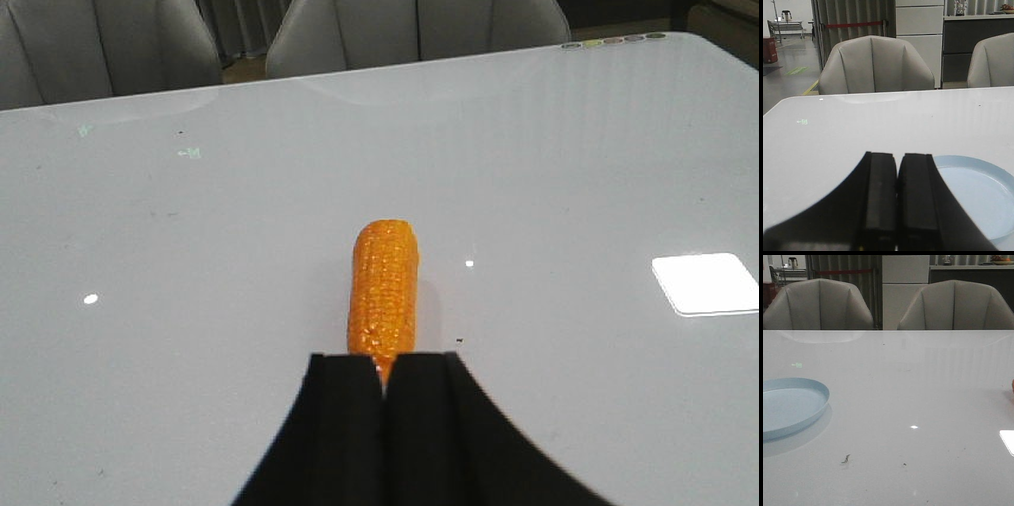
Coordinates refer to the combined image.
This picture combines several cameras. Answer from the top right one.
Q: In this picture, how far from the camera is pixel (911, 57), in centimeters?
A: 110.7
Q: Which one is closer to the lens, the plate seen at (992, 193) or pixel (877, 86), in this image?
A: plate seen at (992, 193)
Q: Distance of pixel (1010, 46) from the lens, in centimeters?
A: 105.2
Q: Where along the depth axis is pixel (842, 83), counting from the camera, in centimeters?
A: 109.3
Q: Estimate depth: pixel (824, 140). In centimeters, please.
A: 59.0
Q: Give the 3D distance separating pixel (824, 140) and pixel (911, 57). In centimeters, please.
A: 66.0
